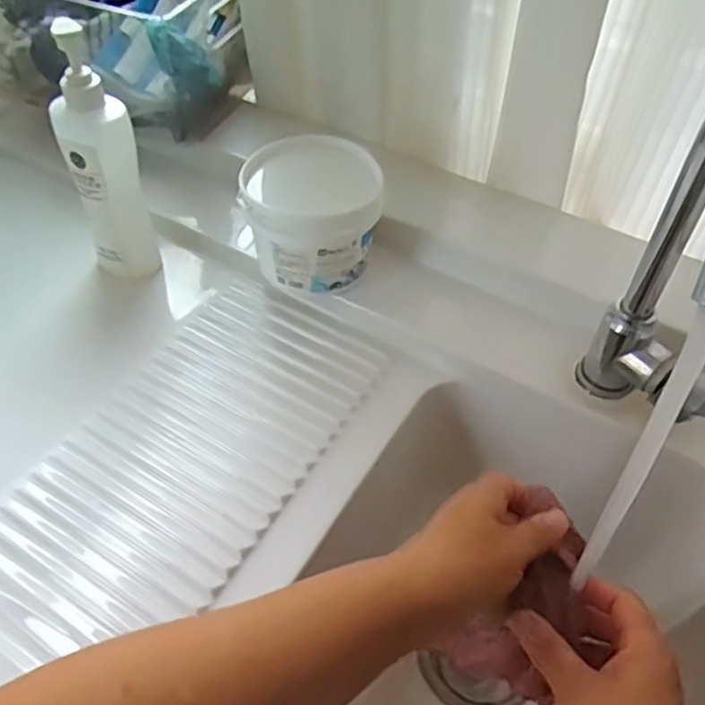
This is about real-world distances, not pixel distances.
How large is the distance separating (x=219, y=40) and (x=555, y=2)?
37.9 cm

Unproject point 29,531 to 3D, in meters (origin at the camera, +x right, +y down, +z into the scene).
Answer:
(-0.368, 0.204, 0.757)

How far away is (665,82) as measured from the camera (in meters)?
0.533

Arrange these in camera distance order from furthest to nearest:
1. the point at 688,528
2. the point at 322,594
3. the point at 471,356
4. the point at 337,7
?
the point at 471,356
the point at 337,7
the point at 688,528
the point at 322,594

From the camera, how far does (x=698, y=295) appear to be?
29.5 cm

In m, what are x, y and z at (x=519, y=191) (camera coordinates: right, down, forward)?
(0.173, -0.167, 0.687)

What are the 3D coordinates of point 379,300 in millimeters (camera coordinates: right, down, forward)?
(29, -54, 695)

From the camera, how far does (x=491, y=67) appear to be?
1.971ft

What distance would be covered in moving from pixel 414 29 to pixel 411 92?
0.066m

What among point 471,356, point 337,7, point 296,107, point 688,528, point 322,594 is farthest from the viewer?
point 296,107

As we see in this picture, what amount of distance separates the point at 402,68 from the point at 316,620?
20.70 inches

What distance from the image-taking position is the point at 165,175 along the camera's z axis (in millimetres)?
762

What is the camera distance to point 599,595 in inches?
15.91

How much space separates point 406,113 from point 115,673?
57.8cm

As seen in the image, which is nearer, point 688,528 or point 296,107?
point 688,528

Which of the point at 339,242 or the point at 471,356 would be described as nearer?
the point at 339,242

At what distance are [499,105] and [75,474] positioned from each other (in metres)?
0.607

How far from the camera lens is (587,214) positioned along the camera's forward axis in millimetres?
699

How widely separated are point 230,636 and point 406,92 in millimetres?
544

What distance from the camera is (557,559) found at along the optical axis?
0.409 meters

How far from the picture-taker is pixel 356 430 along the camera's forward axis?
0.564 m

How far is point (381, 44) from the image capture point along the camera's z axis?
0.640 meters

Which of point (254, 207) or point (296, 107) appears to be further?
point (296, 107)
